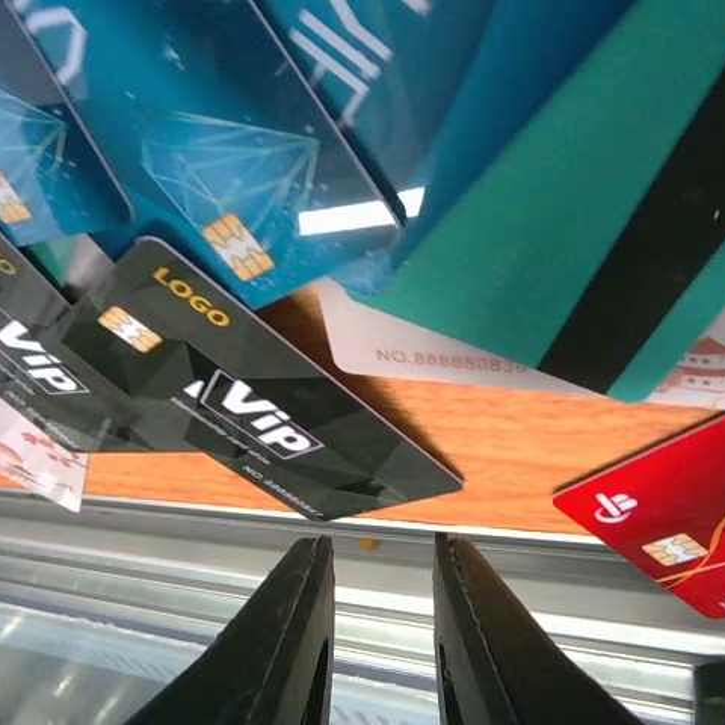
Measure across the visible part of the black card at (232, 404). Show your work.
Physical size: about 8.3 cm
Opposite edges: (91, 292), (365, 511)
Apparent size = sqrt((365 - 91)^2 + (511 - 292)^2) = 351 px
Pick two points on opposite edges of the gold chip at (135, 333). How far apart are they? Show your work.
Physical size: about 1.2 cm
Opposite edges: (104, 312), (154, 347)
Apparent size = sqrt((154 - 104)^2 + (347 - 312)^2) = 61 px
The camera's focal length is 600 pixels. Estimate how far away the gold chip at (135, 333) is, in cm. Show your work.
Distance from the camera = focal length * physical size / apparent size = 600 * 1.2 / 61 = 11.8 cm
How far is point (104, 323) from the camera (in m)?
0.122
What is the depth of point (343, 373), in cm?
12.2
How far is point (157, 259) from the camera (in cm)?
10.3
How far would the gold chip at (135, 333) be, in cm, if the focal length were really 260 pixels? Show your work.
Distance from the camera = focal length * physical size / apparent size = 260 * 1.2 / 61 = 5.1 cm
